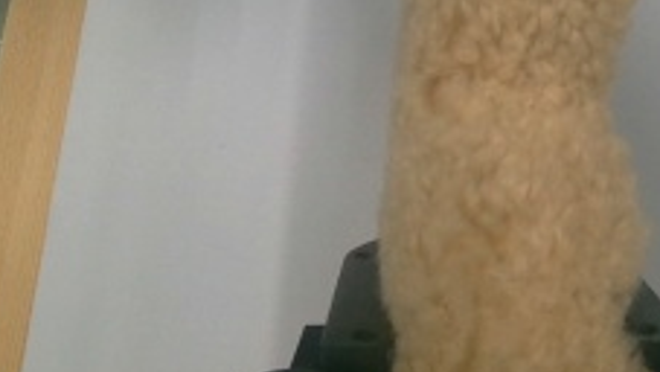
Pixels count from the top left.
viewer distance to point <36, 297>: 8.9 in.
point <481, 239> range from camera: 3.0 in.
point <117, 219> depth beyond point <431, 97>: 5.5 in.
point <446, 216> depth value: 3.1 in.
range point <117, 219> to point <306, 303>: 2.9 in.
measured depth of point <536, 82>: 3.3 in.
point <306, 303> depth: 7.9 in.
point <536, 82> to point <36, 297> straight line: 7.7 in.
